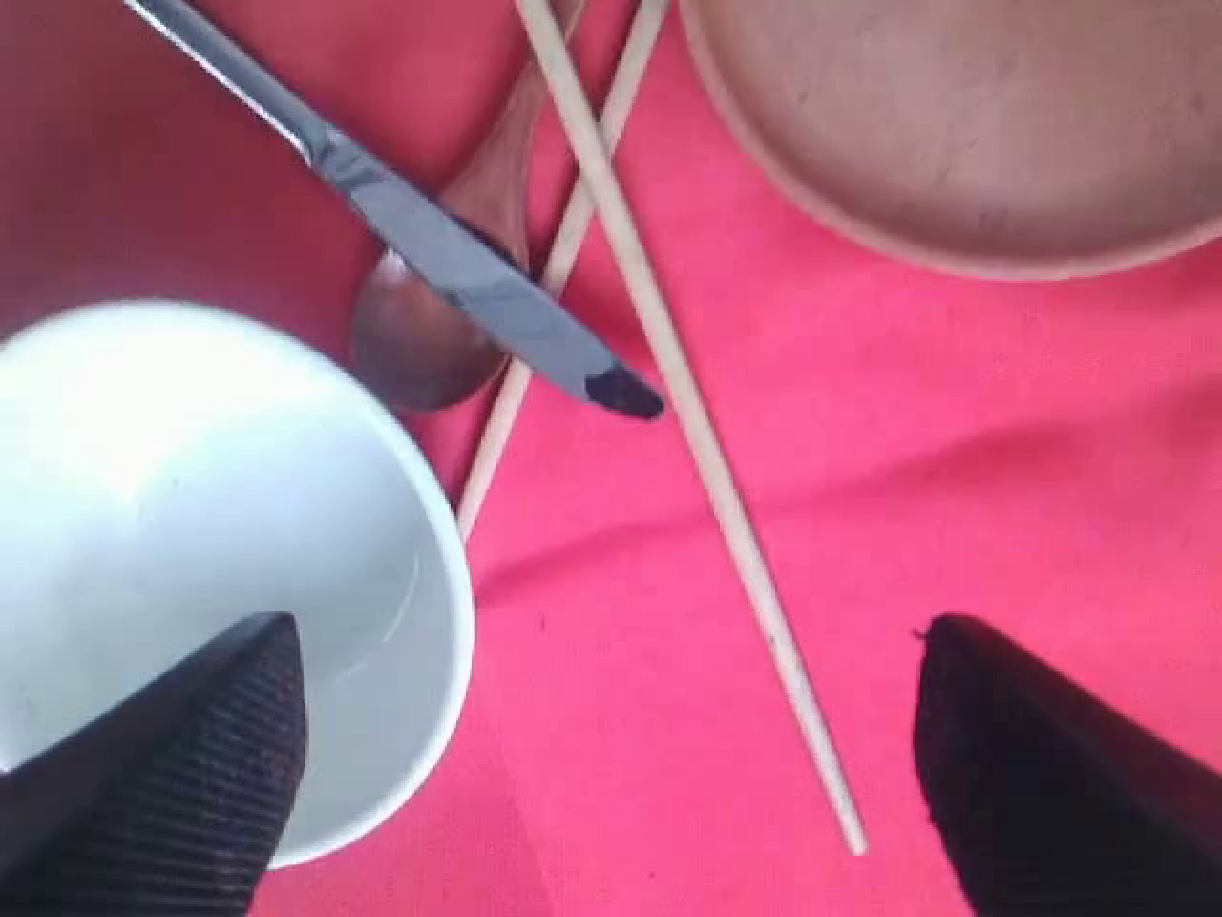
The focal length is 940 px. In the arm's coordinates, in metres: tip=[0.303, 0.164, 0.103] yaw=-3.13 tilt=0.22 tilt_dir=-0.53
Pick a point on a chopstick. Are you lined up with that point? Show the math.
Chopstick: at (692, 417)
Spot straight below the gripper: (685, 440)
Error right in the picture ≈ 0.001 m
Error up in the picture ≈ 0.006 m
Picture right, in the arm's axes = (cos(yaw), sin(yaw)) = (cos(-3.13), sin(-3.13)) = (-1.000, -0.012)
Picture up, in the arm's axes = (-sin(yaw), cos(yaw)) = (0.012, -1.000)
Move = error right · picture right + error up · picture up = 0.001 · (-1.000, -0.012) + 0.006 · (0.012, -1.000) = (-0.001, -0.006) m
Target = tip + move = (0.303, 0.164) + (-0.001, -0.006) = (0.302, 0.158) m
Distance to move = √((-0.001)² + (-0.006)²) = 0.006 m
Lined up (within 0.02 m)? 0.006 < 0.02, so yes
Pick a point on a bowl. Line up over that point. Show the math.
Bowl: at (172, 535)
Spot straight below the gripper: (685, 440)
Error right in the picture ≈ -0.130 m
Error up in the picture ≈ -0.029 m
Picture right, in the arm's axes = (cos(yaw), sin(yaw)) = (cos(-3.13), sin(-3.13)) = (-1.000, -0.012)
Picture up, in the arm's axes = (-sin(yaw), cos(yaw)) = (0.012, -1.000)
Move = error right · picture right + error up · picture up = -0.130 · (-1.000, -0.012) + (-0.029) · (0.012, -1.000) = (0.130, 0.031) m
Target = tip + move = (0.303, 0.164) + (0.130, 0.031) = (0.433, 0.195) m
Distance to move = √(0.130² + 0.031²) = 0.134 m
Lined up before moving (within 0.02 m)? 0.134 ≥ 0.02, so no
